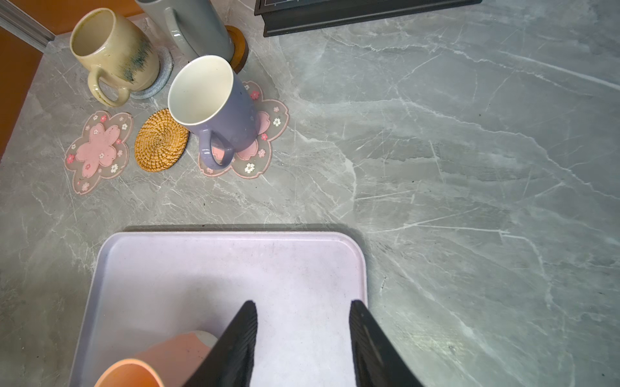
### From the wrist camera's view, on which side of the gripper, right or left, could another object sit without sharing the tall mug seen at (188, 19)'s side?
Right.

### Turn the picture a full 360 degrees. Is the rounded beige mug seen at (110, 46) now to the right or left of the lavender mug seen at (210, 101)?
Left.

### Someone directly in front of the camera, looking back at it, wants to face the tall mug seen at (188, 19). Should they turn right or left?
Right.

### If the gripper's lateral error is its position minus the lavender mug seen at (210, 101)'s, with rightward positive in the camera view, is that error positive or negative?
Positive.

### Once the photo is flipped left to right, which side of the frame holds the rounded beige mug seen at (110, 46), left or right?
Right.

